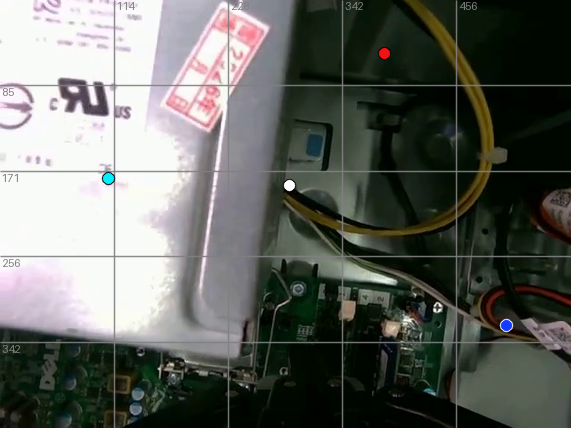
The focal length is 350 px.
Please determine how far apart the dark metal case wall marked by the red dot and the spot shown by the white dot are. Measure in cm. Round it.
Roughly 8 cm.
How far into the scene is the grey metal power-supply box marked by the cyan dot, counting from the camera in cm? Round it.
Roughly 4 cm.
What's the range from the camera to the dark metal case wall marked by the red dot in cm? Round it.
Roughly 16 cm.
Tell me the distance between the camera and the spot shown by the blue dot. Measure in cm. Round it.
Roughly 16 cm.
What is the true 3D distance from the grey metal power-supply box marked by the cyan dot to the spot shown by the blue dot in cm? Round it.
Roughly 18 cm.
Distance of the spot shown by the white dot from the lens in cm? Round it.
Roughly 20 cm.
